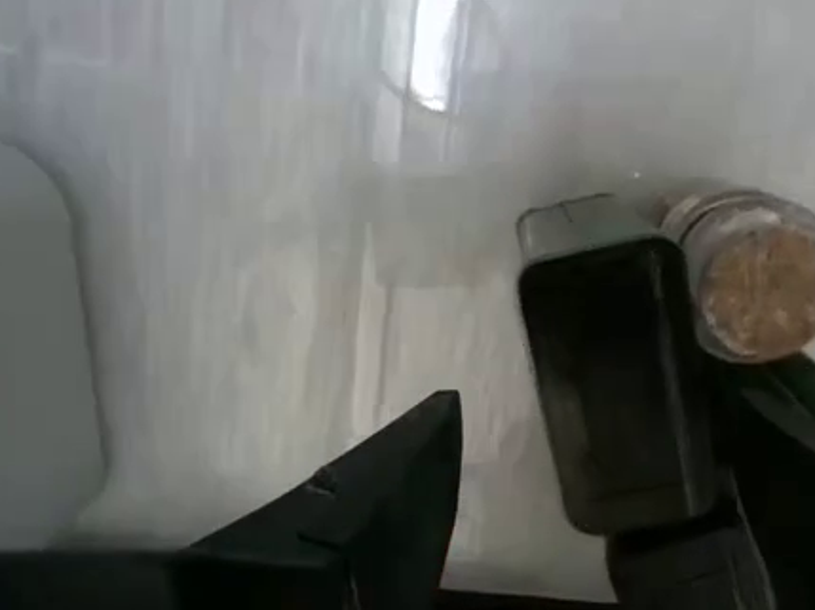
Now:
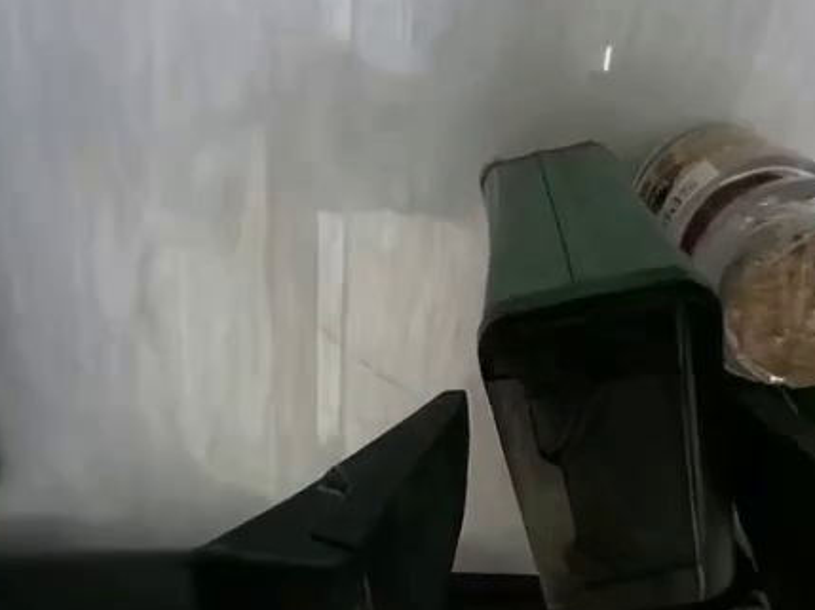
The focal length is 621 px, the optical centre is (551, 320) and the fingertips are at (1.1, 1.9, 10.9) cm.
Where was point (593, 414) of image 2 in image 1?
[600, 341]
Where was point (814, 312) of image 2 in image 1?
[771, 294]
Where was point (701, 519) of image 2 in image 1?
[685, 442]
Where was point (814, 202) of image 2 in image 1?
[762, 211]
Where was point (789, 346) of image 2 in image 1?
[754, 323]
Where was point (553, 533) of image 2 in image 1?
[573, 446]
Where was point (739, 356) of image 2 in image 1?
[718, 334]
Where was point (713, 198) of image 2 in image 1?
[693, 219]
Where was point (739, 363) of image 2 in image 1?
[719, 341]
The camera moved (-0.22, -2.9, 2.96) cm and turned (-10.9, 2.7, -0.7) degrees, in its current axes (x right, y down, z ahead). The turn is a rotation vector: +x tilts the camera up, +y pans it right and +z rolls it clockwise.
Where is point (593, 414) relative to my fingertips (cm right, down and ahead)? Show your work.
Same point in image 1: (600, 341)
Lens distortion: small
Without the rotation = (600, 341) rotated by (10.9, -2.7, 0.7) degrees = (571, 223)
Parallax in y = 223 - 414 = -191 px
Pixels from centre = 223 - 320 = -97 px
Depth = (focal length * move down - pixels from centre * move ahead) / parallax = (621 * (-2.9) - (-97) * 2.96) / (-191) = (-1800.9 - (-287.12)) / (-191) = -1513.78 / (-191) = 7.9 cm
Right of the camera = (x - centre x) * depth / focal length = (593 - 551) * 7.9 / 621 = 0.5 cm
Down from the camera = (y - centre y) * depth / focal length = (414 - 320) * 7.9 / 621 = 1.2 cm
Offset = (right, down, depth) - fingertips = (0.5, 1.2, 7.9) - (1.1, 1.9, 10.9) = (-0.6, -0.7, -3.0) cm
Is that point where the fingertips would close? maybe
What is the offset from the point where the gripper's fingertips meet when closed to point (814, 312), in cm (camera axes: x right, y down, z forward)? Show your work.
Same point in image 1: (771, 294)
Lens distortion: small
Without the rotation = (771, 294) rotated by (10.9, -2.7, 0.7) degrees = (745, 177)
Parallax in y = 177 - 312 = -135 px
Pixels from centre = 177 - 320 = -143 px
Depth = (focal length * move down - pixels from centre * move ahead) / parallax = (621 * (-2.9) - (-143) * 2.96) / (-135) = (-1800.9 - (-423.28)) / (-135) = -1377.62 / (-135) = 10.2 cm
Right of the camera = (x - centre x) * depth / focal length = (814 - 551) * 10.2 / 621 = 4.3 cm
Down from the camera = (y - centre y) * depth / focal length = (312 - 320) * 10.2 / 621 = -0.1 cm
Offset = (right, down, depth) - fingertips = (4.3, -0.1, 10.2) - (1.1, 1.9, 10.9) = (3.2, -2.0, -0.7) cm
Is that point where the fingertips would close? no
